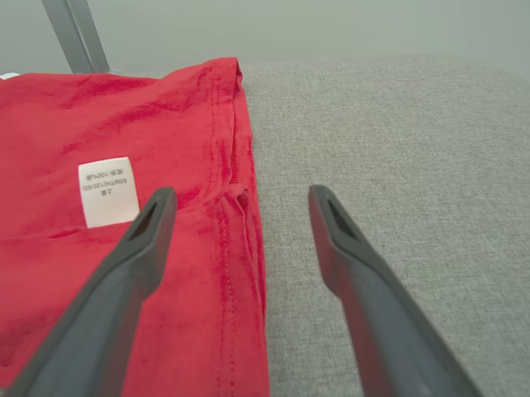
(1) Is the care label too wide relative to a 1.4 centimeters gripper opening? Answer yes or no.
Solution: Yes.
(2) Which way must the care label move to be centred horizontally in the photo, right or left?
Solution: Right.
